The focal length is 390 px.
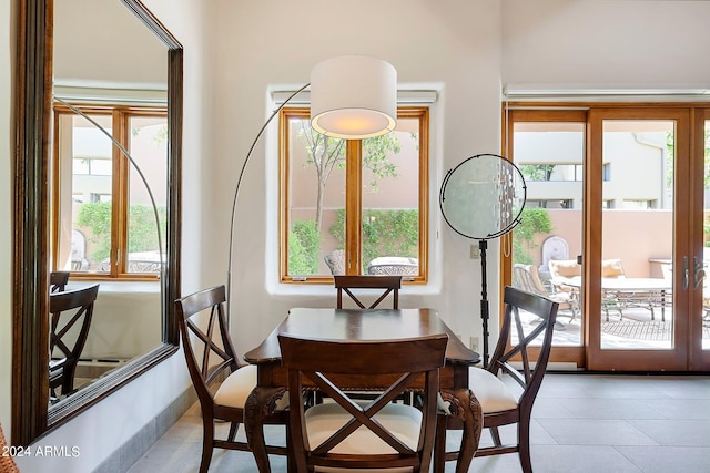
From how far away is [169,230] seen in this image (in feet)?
8.05

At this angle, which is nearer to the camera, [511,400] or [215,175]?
[511,400]

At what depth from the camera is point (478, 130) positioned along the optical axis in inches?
124

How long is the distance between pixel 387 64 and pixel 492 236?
165 centimetres

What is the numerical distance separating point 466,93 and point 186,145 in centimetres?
217

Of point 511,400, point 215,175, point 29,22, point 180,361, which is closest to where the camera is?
point 29,22

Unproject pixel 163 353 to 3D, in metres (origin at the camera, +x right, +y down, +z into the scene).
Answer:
(-1.14, 0.70, 2.33)

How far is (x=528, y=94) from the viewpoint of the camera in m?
3.33

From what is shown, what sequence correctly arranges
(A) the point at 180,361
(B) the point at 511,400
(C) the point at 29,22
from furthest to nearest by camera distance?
(A) the point at 180,361
(B) the point at 511,400
(C) the point at 29,22

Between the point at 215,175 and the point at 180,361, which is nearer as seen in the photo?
the point at 180,361

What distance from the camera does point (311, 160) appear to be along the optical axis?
3451mm

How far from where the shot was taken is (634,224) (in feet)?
11.2

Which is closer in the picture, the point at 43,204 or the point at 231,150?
the point at 43,204

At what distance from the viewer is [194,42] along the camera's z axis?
109 inches

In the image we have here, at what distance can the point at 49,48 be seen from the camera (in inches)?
56.6

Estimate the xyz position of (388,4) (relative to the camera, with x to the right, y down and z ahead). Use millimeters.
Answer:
(272, -1867, 3139)

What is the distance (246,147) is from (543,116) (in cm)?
259

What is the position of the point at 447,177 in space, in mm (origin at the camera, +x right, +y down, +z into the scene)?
(718, -456, 3020)

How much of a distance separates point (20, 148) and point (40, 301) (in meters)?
0.54

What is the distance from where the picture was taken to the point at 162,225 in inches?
95.3

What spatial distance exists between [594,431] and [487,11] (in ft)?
10.3

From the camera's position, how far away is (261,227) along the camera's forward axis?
10.3 feet

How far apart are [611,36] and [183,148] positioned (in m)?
3.50
